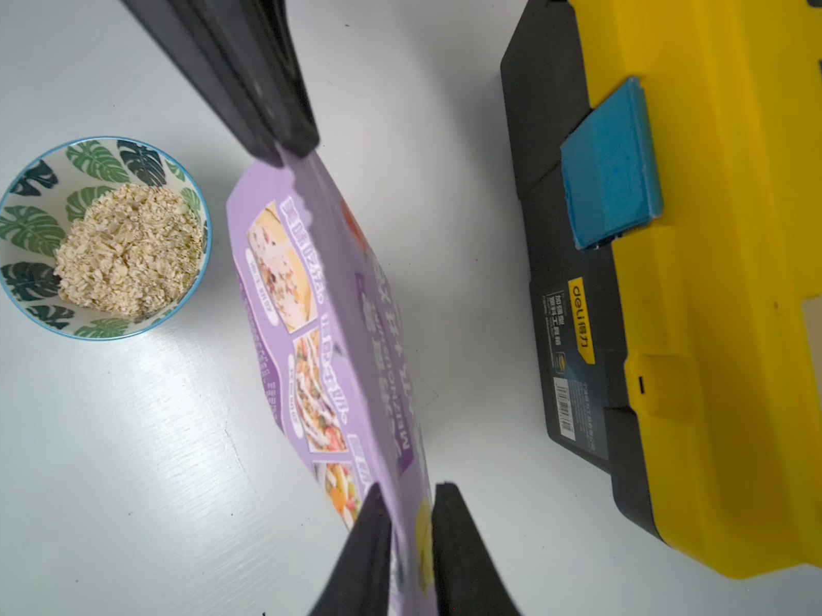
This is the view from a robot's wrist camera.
Projected onto the approach axis, the distance from the fingertips to the yellow-and-black toolbox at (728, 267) comes to 6.9 centimeters.
To face the breakfast bowl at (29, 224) head-on, the hand should translate 24.6 centimeters left and 3.1 centimeters up.
Only counting the approach direction, the breakfast bowl is forward of the fingertip plane by 15.4 centimeters.
Lining up the fingers on the yellow-and-black toolbox means moving them 12.6 centimeters right and 3.8 centimeters up.
